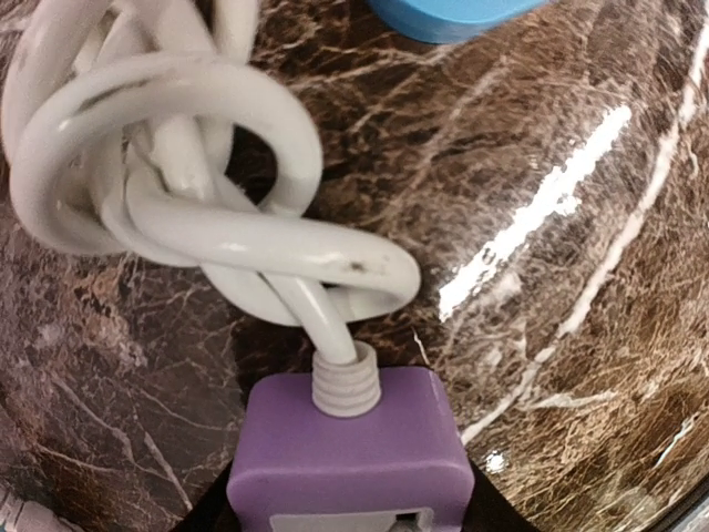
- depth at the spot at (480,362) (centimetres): 9
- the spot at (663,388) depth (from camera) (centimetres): 10
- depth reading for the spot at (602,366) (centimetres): 9
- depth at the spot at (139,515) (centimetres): 11
